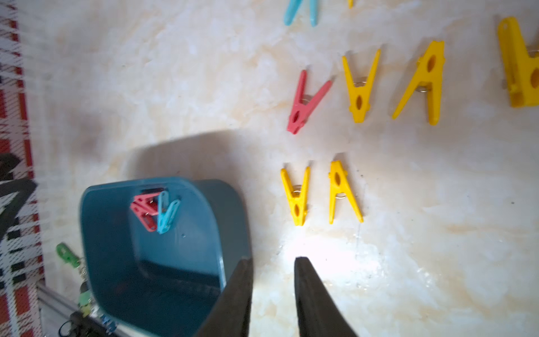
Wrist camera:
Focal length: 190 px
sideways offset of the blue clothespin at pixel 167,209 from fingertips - left by 14.8 cm
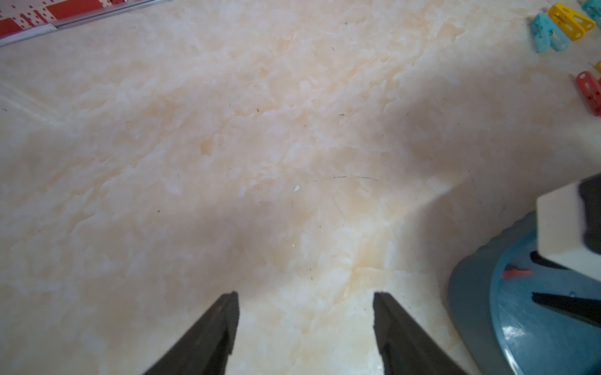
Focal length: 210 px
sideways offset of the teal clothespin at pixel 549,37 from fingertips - right by 32.5 cm
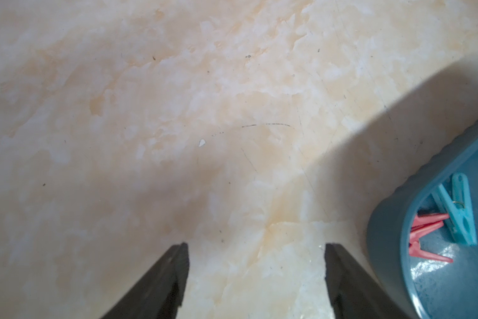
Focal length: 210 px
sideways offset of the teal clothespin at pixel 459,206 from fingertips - right by 17.7 cm
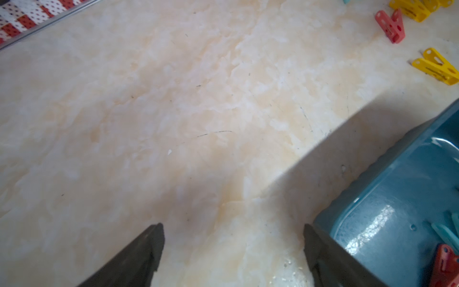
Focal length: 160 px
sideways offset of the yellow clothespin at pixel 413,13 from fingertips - right by 28.8 cm
